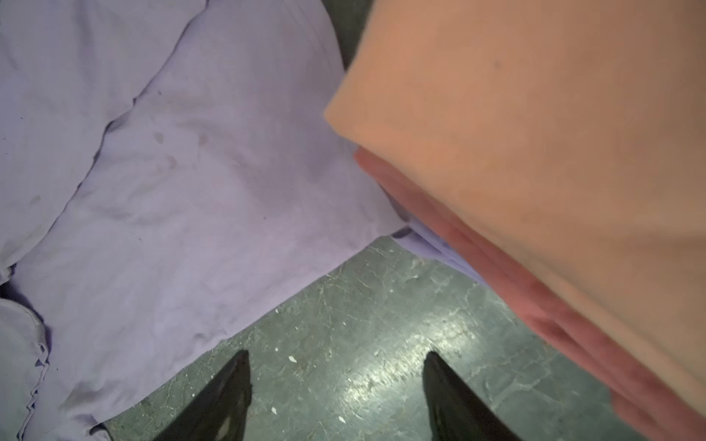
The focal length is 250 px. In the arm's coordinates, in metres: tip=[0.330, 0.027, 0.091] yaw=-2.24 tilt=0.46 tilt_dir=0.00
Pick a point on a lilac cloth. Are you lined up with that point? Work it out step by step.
Lilac cloth: at (415, 237)
Spot straight below the gripper: (369, 285)
Offset right in the picture ≈ 0.029 m
Offset up in the picture ≈ 0.033 m
Picture right, in the arm's axes = (cos(yaw), sin(yaw)) = (cos(-2.24), sin(-2.24)) = (-0.620, -0.784)
Picture up, in the arm's axes = (-sin(yaw), cos(yaw)) = (0.784, -0.620)
Move = offset right × picture right + offset up × picture up = 0.029 × (-0.620, -0.784) + 0.033 × (0.784, -0.620) = (0.008, -0.043) m
Goal = tip + move = (0.330, 0.027) + (0.008, -0.043) = (0.338, -0.016) m
Length of the move = √(0.008² + (-0.043)²) = 0.044 m
Lined up (within 0.02 m)? 0.044 ≥ 0.02, so no
